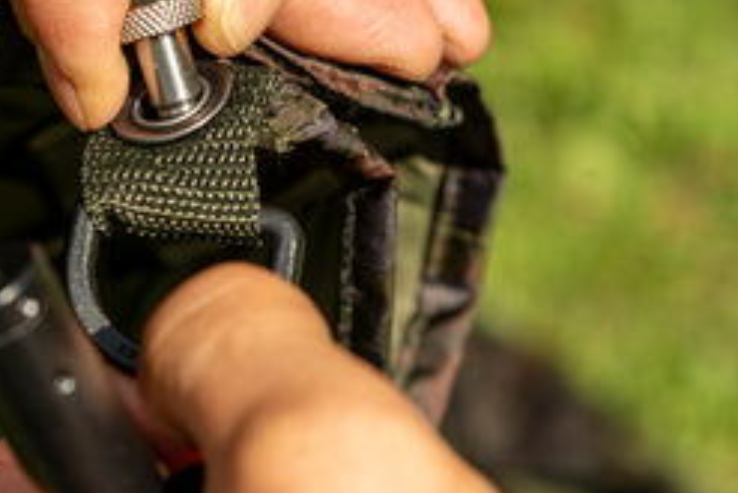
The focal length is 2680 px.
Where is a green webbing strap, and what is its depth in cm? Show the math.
Position in the image: (183, 174)
Endpoints: (94, 222), (282, 88)
Size in the image = sqrt((282 - 94)^2 + (222 - 88)^2) = 231 px
Real size ≈ 3.1 cm
Distance = focal length * real size / size in the image = 2680 * 3.1 / 231 = 36.0 cm
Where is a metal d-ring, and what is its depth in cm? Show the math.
Position in the image: (91, 297)
Endpoints: (73, 303), (303, 237)
Size in the image = sqrt((303 - 73)^2 + (303 - 237)^2) = 239 px
Real size ≈ 3.2 cm
Distance = focal length * real size / size in the image = 2680 * 3.2 / 239 = 35.9 cm
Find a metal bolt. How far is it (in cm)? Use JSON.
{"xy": [168, 70], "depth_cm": 36.8}
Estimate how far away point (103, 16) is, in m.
0.36
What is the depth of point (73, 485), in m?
0.32
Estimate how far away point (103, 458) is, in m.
0.32
